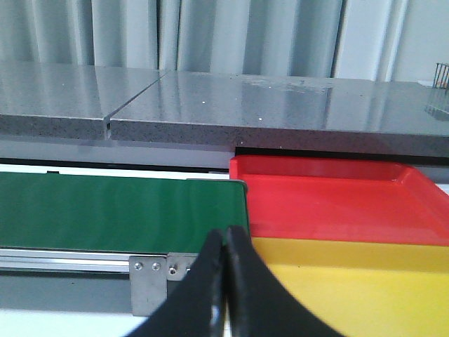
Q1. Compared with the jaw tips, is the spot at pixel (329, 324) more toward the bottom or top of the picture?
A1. bottom

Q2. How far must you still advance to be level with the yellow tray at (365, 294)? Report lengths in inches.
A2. 7.6

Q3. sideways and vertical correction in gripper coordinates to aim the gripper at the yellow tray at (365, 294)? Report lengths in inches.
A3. 5.6 to the right, 7.3 down

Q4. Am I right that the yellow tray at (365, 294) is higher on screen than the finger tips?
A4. no

